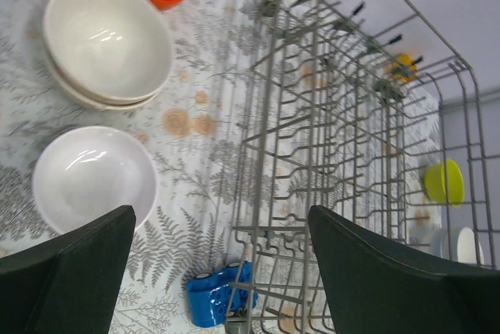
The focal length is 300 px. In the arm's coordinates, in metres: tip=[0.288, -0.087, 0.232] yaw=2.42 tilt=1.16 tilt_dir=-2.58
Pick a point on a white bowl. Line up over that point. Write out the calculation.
White bowl: at (95, 177)
Spot straight below the gripper: (117, 220)
Gap right in the image ≈ -0.027 m
Gap up in the image ≈ 0.044 m
Image right, in the arm's axes = (cos(yaw), sin(yaw)) = (cos(2.42), sin(2.42)) = (-0.751, 0.661)
Image up, in the arm's axes = (-sin(yaw), cos(yaw)) = (-0.661, -0.751)
Move = gap right * image right + gap up * image up = -0.027 * (-0.751, 0.661) + 0.044 * (-0.661, -0.751) = (-0.009, -0.051) m
Target = tip + move = (0.288, -0.087) + (-0.009, -0.051) = (0.279, -0.138) m
Length of the move = sqrt((-0.009)^2 + (-0.051)^2) = 0.052 m
Already lined up (within 0.02 m)? 0.052 >= 0.02, so no
